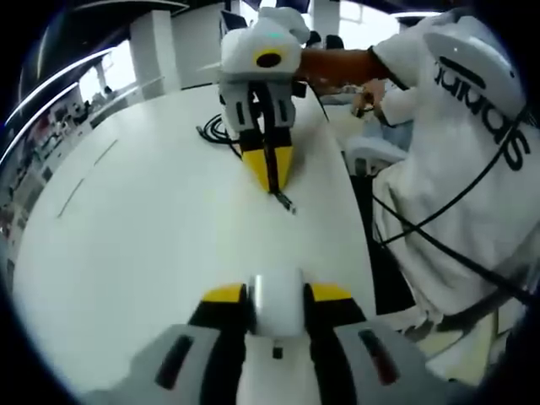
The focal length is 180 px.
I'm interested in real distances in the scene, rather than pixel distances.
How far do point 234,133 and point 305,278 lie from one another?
15.5 centimetres

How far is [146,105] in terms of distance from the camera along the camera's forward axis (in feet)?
1.970

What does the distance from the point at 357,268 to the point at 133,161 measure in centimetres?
40.1

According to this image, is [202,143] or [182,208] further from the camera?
[202,143]

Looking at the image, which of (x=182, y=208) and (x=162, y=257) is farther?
(x=182, y=208)

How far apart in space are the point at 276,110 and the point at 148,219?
20.0 cm

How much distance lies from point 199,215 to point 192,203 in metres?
0.022

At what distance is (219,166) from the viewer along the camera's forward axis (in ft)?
0.777

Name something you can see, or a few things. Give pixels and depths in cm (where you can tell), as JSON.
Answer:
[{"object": "white table", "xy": [143, 228], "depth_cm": 17.0}, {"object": "white charger adapter", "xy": [277, 310], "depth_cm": 8.5}, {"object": "white shirt", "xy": [456, 152]}]

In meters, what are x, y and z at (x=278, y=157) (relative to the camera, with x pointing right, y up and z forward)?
(0.006, 0.048, 0.189)

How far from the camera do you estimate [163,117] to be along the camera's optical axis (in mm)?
412

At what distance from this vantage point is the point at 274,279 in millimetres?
98

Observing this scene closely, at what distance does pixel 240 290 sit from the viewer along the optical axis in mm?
97

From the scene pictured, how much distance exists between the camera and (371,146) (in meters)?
0.434

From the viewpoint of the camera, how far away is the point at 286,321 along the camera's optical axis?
0.081 metres

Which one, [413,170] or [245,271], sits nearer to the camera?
[245,271]

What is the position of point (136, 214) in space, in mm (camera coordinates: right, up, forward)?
(-181, -17, 182)

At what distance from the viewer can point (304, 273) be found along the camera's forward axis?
0.465 ft
